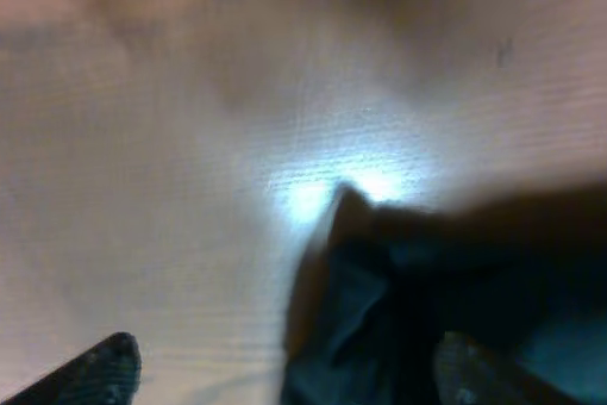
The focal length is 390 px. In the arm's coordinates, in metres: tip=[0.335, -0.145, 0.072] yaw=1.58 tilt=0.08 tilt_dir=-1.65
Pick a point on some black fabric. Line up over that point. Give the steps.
Black fabric: at (565, 311)
Where the gripper would land: (302, 211)
Gap right in the picture ≈ 0.116 m
Gap up in the picture ≈ -0.036 m
Picture right, in the arm's axes = (cos(yaw), sin(yaw)) = (cos(1.58), sin(1.58)) = (-0.009, 1.000)
Picture up, in the arm's axes = (-sin(yaw), cos(yaw)) = (-1.000, -0.009)
Move = gap right × picture right + gap up × picture up = 0.116 × (-0.009, 1.000) + (-0.036) × (-1.000, -0.009) = (0.035, 0.116) m
Goal = tip + move = (0.335, -0.145) + (0.035, 0.116) = (0.370, -0.029) m
Length of the move = √(0.035² + 0.116²) = 0.121 m
Lined up before the move (within 0.02 m)? 0.121 ≥ 0.02, so no
